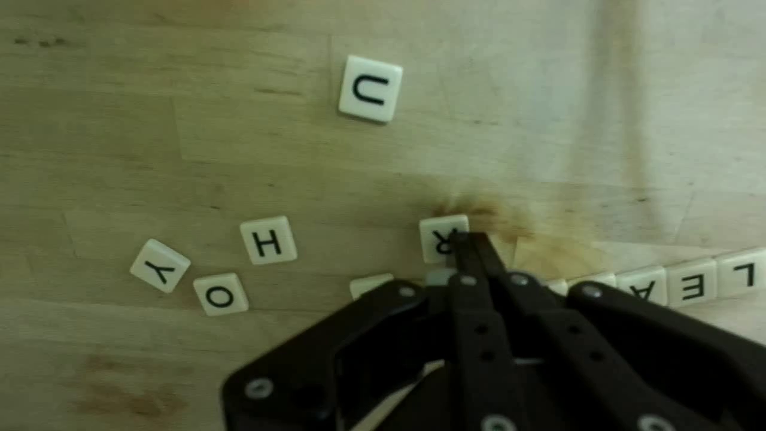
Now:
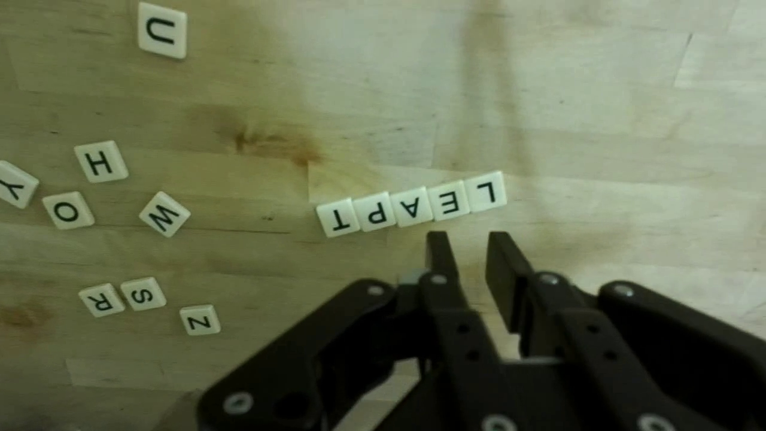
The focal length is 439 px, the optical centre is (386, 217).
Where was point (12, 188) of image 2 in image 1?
[160, 271]
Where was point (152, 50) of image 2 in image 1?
[353, 112]
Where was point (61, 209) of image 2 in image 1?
[214, 294]
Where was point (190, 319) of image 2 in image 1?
hidden
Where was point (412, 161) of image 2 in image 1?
[649, 237]
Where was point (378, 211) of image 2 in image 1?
hidden
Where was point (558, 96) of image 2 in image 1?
out of view
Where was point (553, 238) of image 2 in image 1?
out of view
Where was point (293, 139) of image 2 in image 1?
[504, 213]
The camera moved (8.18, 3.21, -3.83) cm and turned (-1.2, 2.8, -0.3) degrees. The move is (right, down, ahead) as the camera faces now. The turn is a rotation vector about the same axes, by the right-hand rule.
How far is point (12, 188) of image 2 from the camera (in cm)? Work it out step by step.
Match in image 1: (160, 271)
Lens distortion: small
Corrected for the turn = (160, 271) rotated by (1.2, -2.8, 0.3) degrees = (132, 262)
Shift in x = 132 - 12 = 120 px
Pixels from centre = 132 - 386 = -254 px
Depth = (focal length * move right - pixels from centre * move ahead) / shift = (439 * 8.18 - (-254) * (-3.83)) / 120 = (3591.02 - 972.82) / 120 = 2618.2 / 120 = 21.8 cm
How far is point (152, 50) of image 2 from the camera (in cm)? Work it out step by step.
Match in image 1: (353, 112)
Lens distortion: small
Corrected for the turn = (353, 112) rotated by (1.2, -2.8, 0.3) degrees = (332, 101)
Shift in x = 332 - 152 = 180 px
Pixels from centre = 332 - 386 = -54 px
Depth = (focal length * move right - pixels from centre * move ahead) / shift = (439 * 8.18 - (-54) * (-3.83)) / 180 = (3591.02 - 206.82) / 180 = 3384.2 / 180 = 18.8 cm
